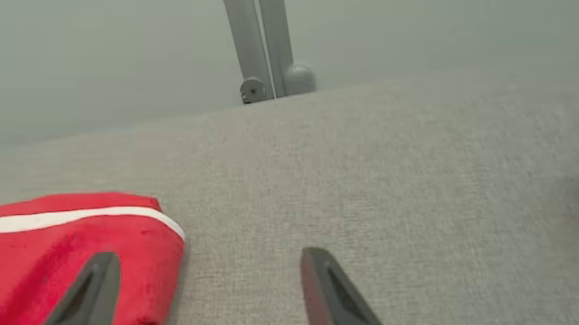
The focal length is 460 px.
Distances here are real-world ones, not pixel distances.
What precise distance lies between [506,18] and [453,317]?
0.519 meters

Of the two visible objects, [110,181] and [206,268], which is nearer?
[206,268]

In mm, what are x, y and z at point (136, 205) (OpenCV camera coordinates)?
(-85, 23, 245)

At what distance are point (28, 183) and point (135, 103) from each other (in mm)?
377

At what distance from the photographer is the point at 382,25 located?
0.642 m

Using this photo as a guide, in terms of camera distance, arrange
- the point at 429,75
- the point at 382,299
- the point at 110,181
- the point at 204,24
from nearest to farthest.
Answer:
the point at 382,299
the point at 110,181
the point at 429,75
the point at 204,24

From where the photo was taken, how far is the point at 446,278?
8.89 inches

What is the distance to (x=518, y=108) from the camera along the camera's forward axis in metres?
0.325

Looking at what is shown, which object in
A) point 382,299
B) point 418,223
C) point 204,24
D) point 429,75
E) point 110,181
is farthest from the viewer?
point 204,24

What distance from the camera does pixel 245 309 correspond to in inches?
8.72

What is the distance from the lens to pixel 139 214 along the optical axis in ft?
0.775

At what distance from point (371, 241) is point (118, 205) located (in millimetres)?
138

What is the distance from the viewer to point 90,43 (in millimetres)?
637

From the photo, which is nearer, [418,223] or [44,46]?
[418,223]

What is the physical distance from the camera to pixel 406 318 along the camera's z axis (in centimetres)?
21.1

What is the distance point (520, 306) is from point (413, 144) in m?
0.123

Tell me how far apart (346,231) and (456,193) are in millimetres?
63

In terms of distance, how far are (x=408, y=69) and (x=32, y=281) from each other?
1.900 ft

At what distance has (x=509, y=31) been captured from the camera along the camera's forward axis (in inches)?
25.28

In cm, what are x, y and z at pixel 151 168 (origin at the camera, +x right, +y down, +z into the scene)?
(-10.2, 0.4, 33.1)

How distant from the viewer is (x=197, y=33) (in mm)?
635

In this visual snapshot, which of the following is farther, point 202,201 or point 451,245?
point 202,201

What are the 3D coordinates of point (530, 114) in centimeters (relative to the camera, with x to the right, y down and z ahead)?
(14.5, -2.7, 31.8)
